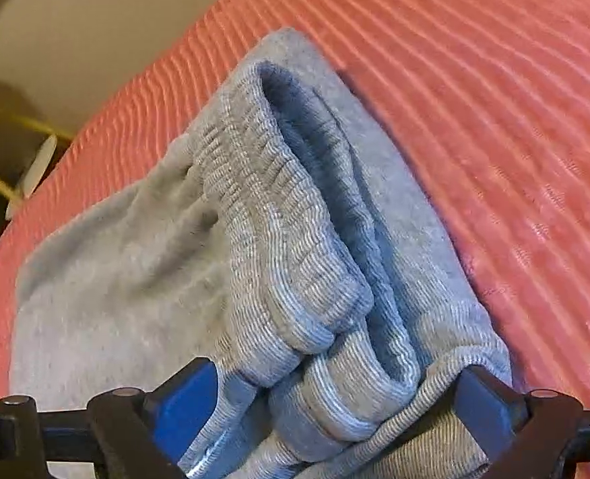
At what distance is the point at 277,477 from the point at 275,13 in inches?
15.90

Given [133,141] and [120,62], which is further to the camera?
[120,62]

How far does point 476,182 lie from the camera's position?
21.5cm

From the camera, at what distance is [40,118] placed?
6.583ft

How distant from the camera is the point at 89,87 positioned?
77.53 inches

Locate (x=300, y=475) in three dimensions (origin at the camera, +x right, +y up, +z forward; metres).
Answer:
(0.001, -0.071, 0.142)

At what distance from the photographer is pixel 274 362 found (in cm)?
14.0

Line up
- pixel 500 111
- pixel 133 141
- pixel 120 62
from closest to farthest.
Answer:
pixel 500 111 → pixel 133 141 → pixel 120 62

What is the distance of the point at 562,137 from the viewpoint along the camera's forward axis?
197mm

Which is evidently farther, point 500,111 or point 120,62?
point 120,62

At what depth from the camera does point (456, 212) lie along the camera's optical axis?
21.4 centimetres

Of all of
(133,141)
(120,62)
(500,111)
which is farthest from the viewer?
(120,62)

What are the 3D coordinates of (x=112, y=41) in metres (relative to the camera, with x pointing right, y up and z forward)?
(-0.750, 0.801, 1.857)

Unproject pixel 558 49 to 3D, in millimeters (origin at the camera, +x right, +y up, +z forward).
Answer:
(131, 97, 218)

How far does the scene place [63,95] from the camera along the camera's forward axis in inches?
77.45

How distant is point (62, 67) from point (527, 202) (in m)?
2.12

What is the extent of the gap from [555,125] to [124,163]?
1.367ft

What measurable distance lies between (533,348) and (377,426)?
0.07m

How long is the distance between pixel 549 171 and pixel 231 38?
1.222ft

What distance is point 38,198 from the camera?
2.318ft

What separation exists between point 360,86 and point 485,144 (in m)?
0.10

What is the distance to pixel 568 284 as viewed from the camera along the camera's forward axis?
169 mm
